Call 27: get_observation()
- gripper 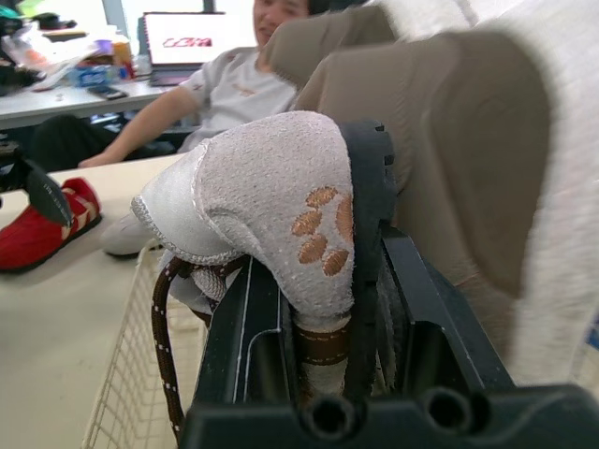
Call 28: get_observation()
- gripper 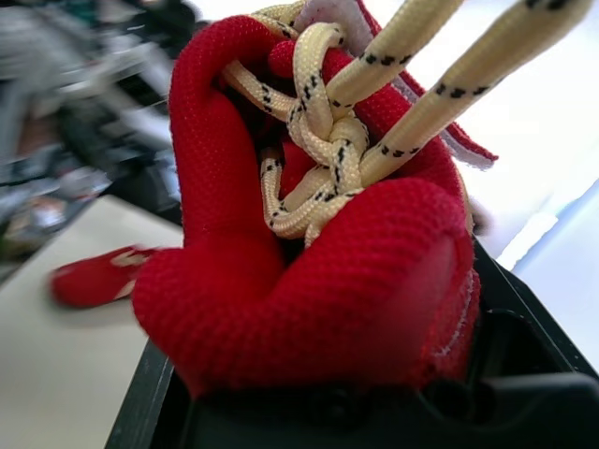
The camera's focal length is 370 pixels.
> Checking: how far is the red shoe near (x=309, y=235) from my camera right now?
6 cm
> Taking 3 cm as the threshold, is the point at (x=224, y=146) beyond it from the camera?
yes
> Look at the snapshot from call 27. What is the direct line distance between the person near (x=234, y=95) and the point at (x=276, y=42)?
82 cm
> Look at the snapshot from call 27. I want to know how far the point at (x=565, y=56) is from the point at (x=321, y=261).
9 cm
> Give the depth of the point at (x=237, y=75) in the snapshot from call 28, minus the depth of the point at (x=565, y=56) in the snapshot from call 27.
-3 cm
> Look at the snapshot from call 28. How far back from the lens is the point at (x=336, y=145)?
6 cm
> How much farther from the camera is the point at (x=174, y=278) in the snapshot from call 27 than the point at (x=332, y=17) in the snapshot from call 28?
2 cm
